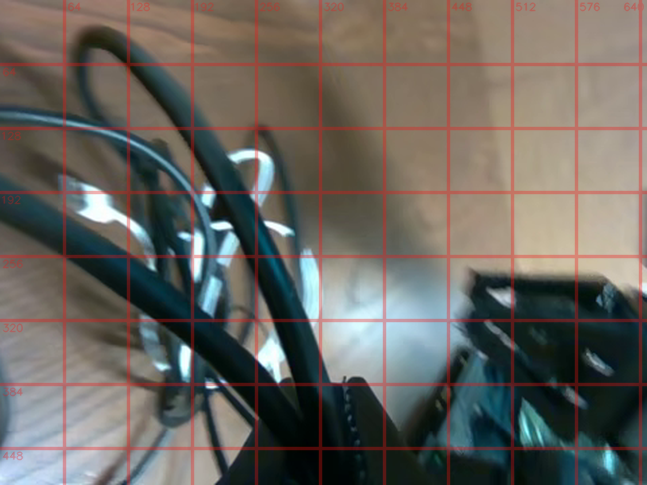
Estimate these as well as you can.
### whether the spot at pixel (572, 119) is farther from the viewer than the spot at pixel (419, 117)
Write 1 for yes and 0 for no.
1

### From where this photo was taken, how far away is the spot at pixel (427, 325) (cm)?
51.5 centimetres

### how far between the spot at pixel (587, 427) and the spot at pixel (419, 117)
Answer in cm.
41.0 centimetres

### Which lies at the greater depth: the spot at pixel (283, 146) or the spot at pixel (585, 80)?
the spot at pixel (585, 80)

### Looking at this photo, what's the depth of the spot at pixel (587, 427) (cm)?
20.2 centimetres

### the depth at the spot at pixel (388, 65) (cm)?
48.1 centimetres

